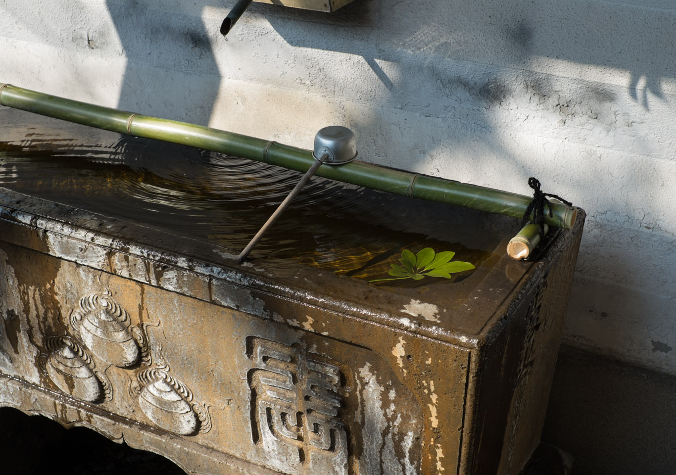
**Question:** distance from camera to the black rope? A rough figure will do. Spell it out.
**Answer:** Six feet

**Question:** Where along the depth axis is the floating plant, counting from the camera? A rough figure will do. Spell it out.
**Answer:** Six feet

